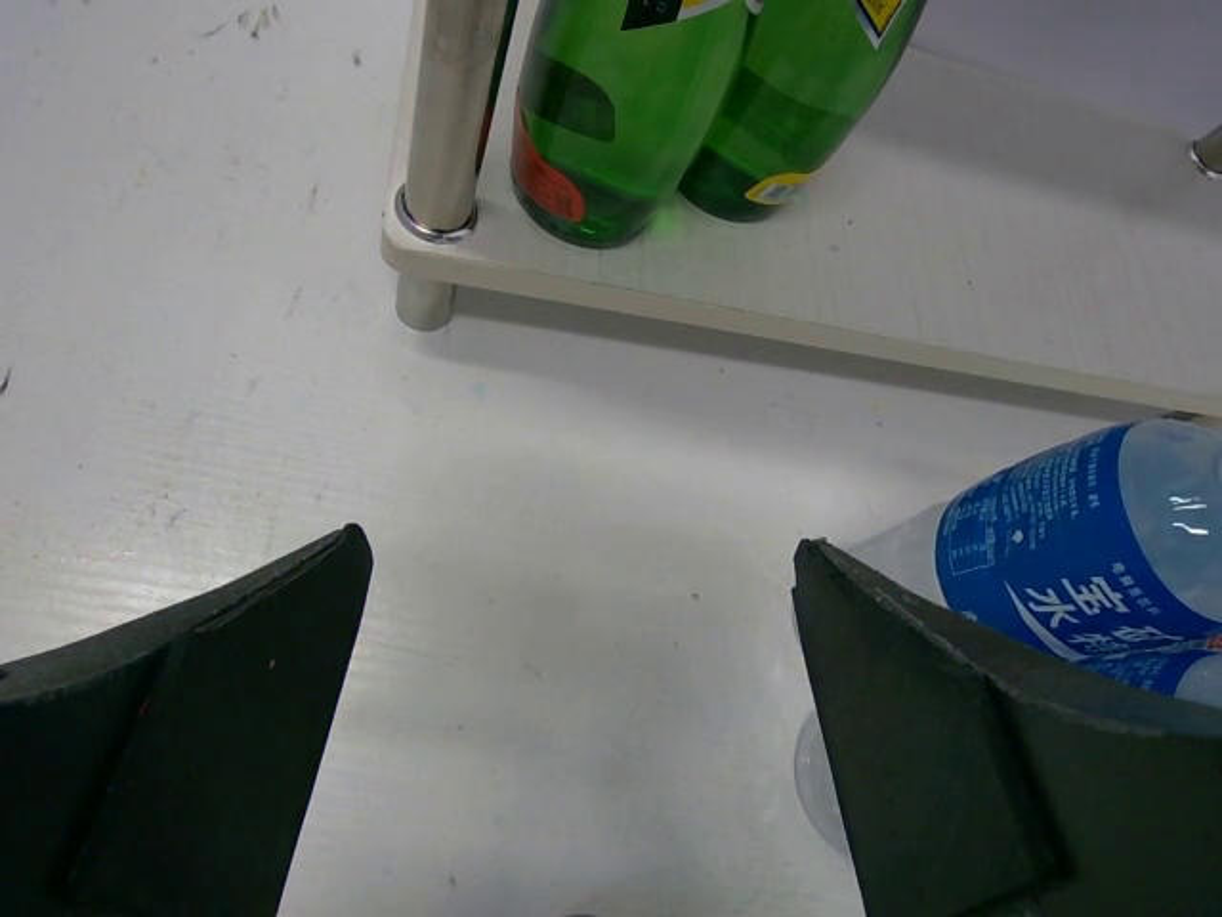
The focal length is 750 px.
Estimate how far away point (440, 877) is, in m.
0.26
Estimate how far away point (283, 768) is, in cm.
11.3
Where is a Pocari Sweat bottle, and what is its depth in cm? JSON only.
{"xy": [1083, 553], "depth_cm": 20.1}
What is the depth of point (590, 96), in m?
0.23
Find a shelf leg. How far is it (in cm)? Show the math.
Position in the image: (426, 300)
Edges: (398, 301), (451, 310)
Span in pixels = √((451 − 398)² + (310 − 301)²) = 54 px
Real span ≈ 2.2 cm
Depth = focal length × real span ÷ span in pixels = 750 × 2.2 ÷ 54 = 30.6 cm
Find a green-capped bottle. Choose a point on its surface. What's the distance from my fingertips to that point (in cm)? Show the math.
Where the fingertips would meet: at (578, 552), depth ≈ 14.9 cm
Green-capped bottle: at (625, 77), depth ≈ 22.2 cm
Ahead = object depth − fingertip depth = 22.2 − 14.9 = 7.3 cm
Right of the fingertips ≈ 1.1 cm
Down from the fingertips ≈ -13.3 cm
Total distance = √(ahead² + right² + down²) = √(7.3² + 1.1² + (-13.3)²) = 15.2 cm
